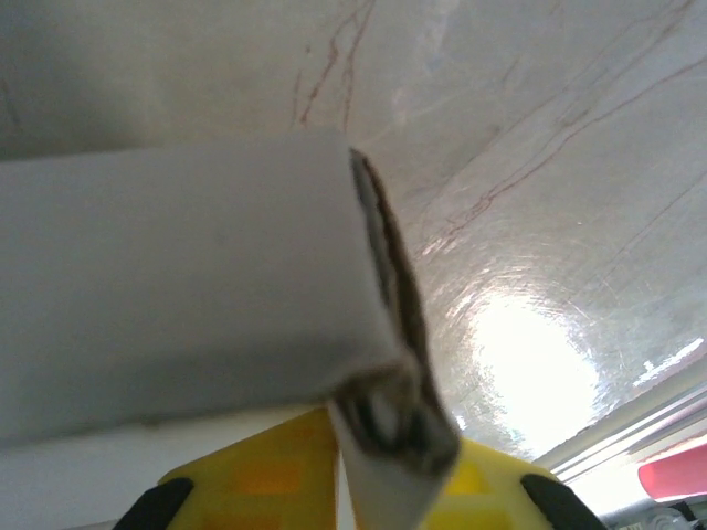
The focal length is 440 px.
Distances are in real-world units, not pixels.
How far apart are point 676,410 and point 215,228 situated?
0.24 metres

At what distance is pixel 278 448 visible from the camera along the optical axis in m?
0.07

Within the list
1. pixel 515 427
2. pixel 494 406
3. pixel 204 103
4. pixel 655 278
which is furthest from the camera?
pixel 515 427

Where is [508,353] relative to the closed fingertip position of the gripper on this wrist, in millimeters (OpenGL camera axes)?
(41, 12, -22)

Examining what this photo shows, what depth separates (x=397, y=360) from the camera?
6.3 cm

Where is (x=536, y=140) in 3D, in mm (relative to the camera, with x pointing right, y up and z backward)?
(27, 18, -62)

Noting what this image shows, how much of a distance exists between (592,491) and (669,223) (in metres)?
0.35

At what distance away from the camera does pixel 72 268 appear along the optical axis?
52 millimetres

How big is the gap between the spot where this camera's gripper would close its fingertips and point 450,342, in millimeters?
30

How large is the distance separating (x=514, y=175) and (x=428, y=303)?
0.03 meters

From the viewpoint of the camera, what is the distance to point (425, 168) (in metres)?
0.06

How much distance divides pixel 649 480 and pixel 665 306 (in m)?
0.24

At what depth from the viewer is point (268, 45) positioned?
0.145ft

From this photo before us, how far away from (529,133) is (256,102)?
37 millimetres

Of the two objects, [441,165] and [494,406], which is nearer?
[441,165]

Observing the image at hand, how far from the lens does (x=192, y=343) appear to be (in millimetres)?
56

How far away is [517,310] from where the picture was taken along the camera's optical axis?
3.87 inches

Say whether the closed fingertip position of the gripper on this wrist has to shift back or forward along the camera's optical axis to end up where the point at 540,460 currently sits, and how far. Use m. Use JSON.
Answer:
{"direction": "forward", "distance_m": 0.135}

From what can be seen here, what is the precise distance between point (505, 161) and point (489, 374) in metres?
0.08

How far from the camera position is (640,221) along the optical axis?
8.2 cm

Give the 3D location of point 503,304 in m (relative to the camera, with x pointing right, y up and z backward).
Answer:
(0.034, -0.008, -0.095)

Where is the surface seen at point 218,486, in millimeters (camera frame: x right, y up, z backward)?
(-19, -32, -62)

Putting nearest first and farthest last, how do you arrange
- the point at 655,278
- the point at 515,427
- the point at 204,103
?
1. the point at 204,103
2. the point at 655,278
3. the point at 515,427

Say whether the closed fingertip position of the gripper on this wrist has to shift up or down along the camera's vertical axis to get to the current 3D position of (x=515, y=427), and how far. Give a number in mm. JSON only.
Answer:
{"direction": "down", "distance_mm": 29}

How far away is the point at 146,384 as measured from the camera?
5.7 cm

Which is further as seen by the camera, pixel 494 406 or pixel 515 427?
pixel 515 427

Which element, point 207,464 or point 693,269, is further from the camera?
point 693,269
